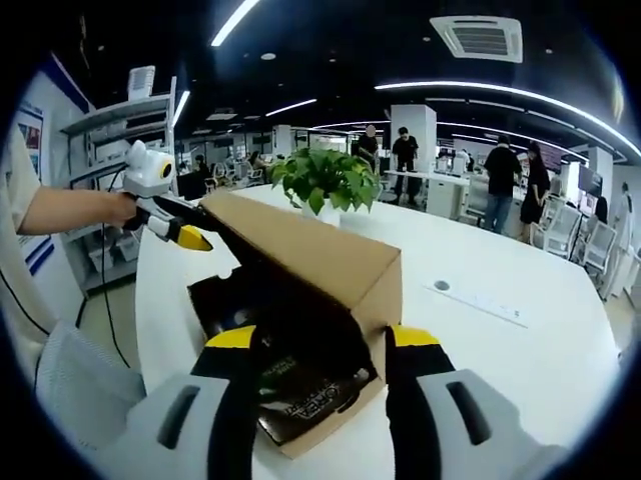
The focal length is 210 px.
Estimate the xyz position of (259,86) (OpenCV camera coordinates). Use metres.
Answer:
(-1.319, -3.258, 3.593)

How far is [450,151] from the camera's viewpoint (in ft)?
16.827

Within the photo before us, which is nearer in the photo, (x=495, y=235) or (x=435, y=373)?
(x=435, y=373)

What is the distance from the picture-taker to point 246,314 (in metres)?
0.329

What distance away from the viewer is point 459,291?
15.92 inches

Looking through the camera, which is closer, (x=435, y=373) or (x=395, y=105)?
(x=435, y=373)

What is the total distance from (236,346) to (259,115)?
675.6cm

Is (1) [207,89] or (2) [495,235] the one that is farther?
(1) [207,89]

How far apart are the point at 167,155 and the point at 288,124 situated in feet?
21.679

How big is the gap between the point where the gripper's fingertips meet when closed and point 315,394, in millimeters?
107

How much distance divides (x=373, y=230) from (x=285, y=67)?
3.728 m

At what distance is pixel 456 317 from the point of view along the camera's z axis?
0.331 m

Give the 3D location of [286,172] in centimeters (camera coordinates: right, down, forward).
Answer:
(-11.3, -21.3, 67.5)

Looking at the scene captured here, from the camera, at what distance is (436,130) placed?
4811 millimetres

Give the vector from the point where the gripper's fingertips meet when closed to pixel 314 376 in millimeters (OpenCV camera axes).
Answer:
(-17, 89, 55)

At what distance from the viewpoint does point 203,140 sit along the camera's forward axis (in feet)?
17.151

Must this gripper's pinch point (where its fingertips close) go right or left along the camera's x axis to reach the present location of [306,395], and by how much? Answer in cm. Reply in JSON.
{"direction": "left", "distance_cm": 2.5}

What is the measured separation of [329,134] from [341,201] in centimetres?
577.9

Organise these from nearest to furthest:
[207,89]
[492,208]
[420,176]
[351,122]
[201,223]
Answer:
1. [201,223]
2. [492,208]
3. [420,176]
4. [207,89]
5. [351,122]

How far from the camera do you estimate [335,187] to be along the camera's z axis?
0.642m

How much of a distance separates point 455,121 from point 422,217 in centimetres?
606.4

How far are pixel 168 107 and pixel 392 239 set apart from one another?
7.678 ft

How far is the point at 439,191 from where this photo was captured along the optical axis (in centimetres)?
265.5

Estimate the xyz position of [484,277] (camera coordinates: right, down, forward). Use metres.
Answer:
(0.444, 0.112, 0.440)

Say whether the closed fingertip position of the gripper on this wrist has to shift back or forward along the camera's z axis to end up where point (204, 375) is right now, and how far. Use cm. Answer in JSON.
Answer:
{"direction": "back", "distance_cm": 7.0}

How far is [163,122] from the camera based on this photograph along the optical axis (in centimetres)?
214.5

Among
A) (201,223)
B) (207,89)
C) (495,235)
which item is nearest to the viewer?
(201,223)
